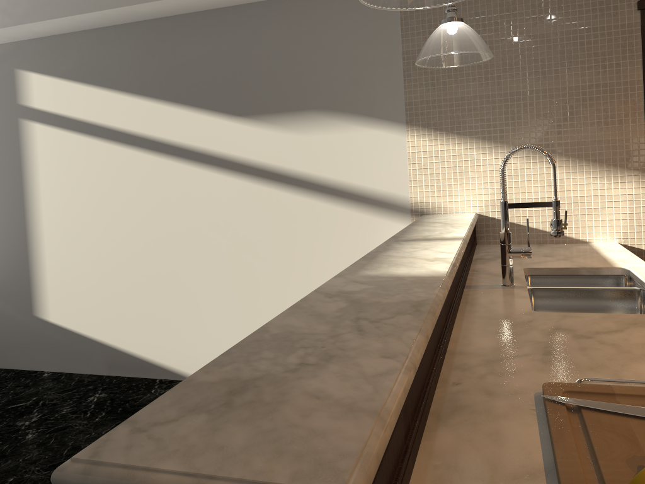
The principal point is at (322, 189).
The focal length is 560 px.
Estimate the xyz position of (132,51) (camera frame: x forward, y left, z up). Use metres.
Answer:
(3.85, 1.31, 0.95)

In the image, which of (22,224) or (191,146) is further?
(22,224)

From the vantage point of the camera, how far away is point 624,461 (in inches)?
32.0

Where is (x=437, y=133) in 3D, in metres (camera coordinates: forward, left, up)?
(3.24, -0.67, 0.33)

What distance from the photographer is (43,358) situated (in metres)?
4.21

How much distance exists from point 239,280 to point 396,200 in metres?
1.18

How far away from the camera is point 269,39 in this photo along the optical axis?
139 inches

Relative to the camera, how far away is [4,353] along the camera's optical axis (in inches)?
170

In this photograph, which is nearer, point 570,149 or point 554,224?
point 554,224

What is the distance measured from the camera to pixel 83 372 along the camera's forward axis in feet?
13.5

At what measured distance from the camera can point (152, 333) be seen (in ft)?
12.8

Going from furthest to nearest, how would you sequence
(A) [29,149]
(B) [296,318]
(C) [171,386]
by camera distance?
(A) [29,149] → (C) [171,386] → (B) [296,318]

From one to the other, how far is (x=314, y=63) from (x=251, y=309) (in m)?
1.64

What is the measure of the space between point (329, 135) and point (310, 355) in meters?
2.64

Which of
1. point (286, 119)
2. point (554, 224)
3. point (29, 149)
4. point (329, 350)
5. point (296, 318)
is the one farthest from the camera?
point (29, 149)

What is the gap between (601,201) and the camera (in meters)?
2.99

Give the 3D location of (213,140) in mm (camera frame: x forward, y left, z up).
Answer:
(3688, 725, 326)

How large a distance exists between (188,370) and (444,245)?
99.5 inches

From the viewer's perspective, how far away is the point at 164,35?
12.4 feet

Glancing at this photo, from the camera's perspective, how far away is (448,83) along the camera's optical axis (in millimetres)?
3209

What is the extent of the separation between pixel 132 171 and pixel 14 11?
4.34 ft

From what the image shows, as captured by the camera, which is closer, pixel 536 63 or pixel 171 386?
pixel 536 63

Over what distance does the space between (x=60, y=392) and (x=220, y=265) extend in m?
1.39
